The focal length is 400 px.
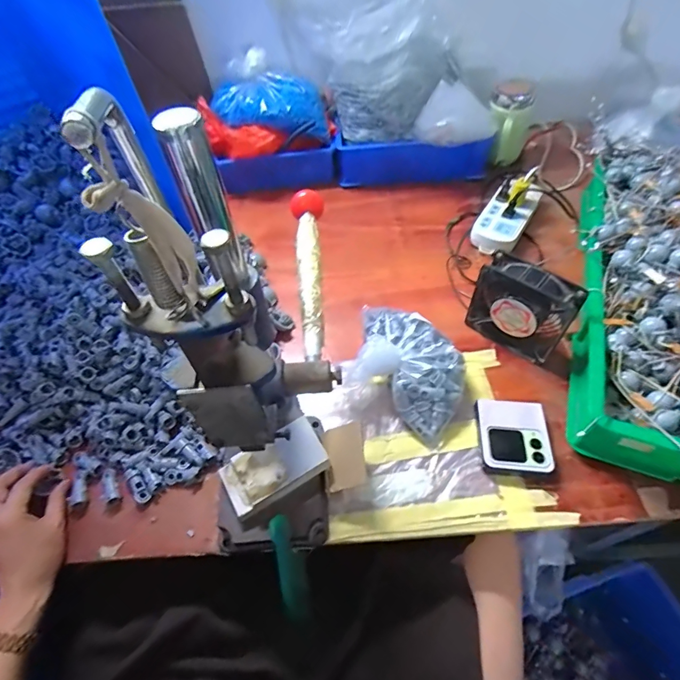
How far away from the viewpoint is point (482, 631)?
435 millimetres

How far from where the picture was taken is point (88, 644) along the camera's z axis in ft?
1.492

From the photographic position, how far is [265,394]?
0.328 meters

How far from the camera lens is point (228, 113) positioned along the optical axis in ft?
2.671

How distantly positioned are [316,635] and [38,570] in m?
0.308

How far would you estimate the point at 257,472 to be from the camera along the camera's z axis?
1.441 feet

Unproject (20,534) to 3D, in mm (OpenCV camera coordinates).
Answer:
(-340, 207, 430)

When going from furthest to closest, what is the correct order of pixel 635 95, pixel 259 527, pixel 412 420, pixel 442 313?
pixel 635 95, pixel 442 313, pixel 412 420, pixel 259 527

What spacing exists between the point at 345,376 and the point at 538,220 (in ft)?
1.743

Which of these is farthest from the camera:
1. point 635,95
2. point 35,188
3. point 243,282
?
point 635,95

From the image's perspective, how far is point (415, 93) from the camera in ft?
2.582

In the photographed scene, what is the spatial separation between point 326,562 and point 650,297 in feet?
1.687

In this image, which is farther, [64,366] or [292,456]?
[64,366]

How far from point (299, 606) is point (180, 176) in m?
0.470

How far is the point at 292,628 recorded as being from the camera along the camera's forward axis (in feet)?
1.540

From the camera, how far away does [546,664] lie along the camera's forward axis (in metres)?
0.818

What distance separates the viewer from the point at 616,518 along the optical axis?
1.422ft

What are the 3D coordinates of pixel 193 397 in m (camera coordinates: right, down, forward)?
(-0.104, 0.041, 0.286)

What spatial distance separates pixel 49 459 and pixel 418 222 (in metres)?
0.686

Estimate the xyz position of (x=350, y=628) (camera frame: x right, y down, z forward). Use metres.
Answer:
(0.012, 0.330, 0.463)

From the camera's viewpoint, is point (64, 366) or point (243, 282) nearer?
point (243, 282)

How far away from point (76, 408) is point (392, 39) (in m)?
0.775

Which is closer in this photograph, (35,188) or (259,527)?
(259,527)
